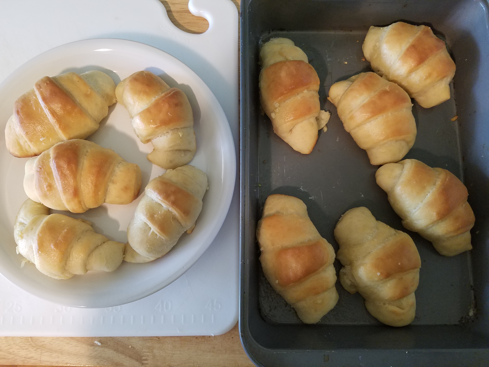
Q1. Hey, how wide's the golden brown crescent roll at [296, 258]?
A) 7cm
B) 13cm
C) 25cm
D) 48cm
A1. A

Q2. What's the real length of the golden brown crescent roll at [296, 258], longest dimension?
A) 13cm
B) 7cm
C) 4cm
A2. A

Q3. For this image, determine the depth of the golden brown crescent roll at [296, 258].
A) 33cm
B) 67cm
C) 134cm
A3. A

